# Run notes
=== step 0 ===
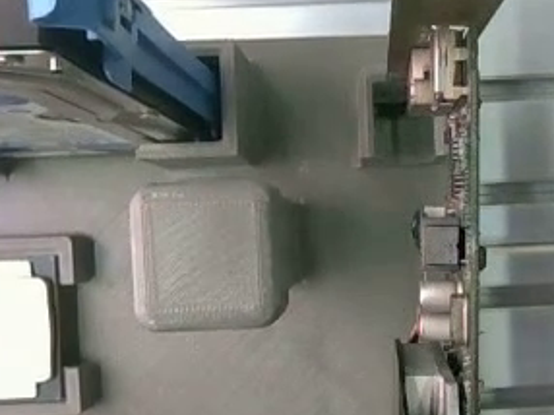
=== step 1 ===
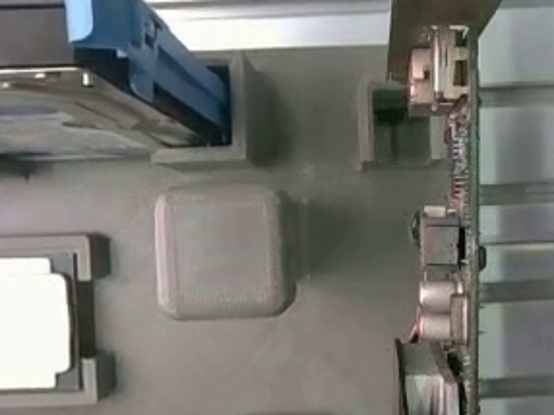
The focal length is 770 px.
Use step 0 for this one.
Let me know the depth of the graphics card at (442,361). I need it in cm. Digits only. 14.4
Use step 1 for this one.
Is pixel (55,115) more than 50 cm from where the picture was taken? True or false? false
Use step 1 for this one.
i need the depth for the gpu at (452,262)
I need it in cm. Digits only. 15.0
